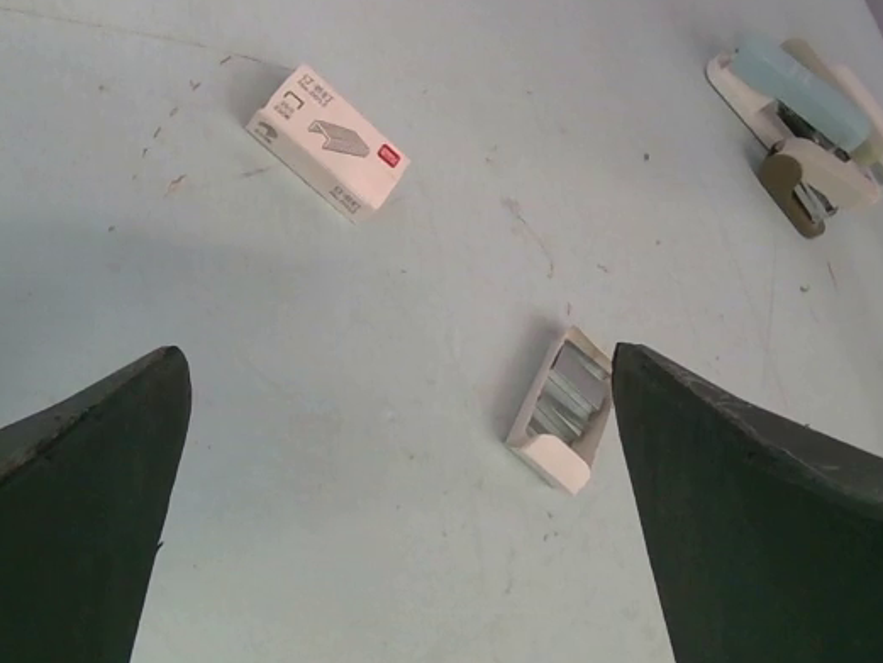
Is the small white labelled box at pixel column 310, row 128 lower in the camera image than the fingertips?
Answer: No.
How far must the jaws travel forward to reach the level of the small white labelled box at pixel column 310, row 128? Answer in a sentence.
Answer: The axial distance from the jaws to the small white labelled box at pixel column 310, row 128 is 12.3cm.
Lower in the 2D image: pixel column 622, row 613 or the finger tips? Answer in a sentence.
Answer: In the 2D image, pixel column 622, row 613 appears lower than the finger tips.
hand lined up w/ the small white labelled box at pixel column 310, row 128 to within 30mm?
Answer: No
